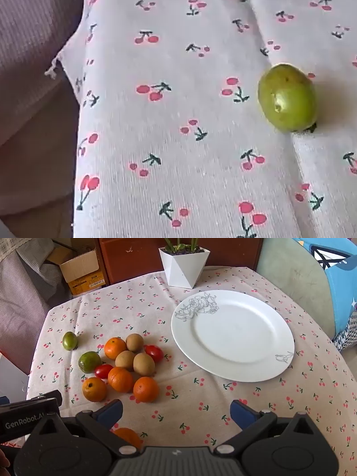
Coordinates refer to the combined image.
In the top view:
Question: Am I right that the lone green fruit at (288, 97) is wider than 50 millimetres?
Answer: No.

Question: For this image, determine the depth of the lone green fruit at (288, 97). Report lengths in mm.
Answer: 223 millimetres.

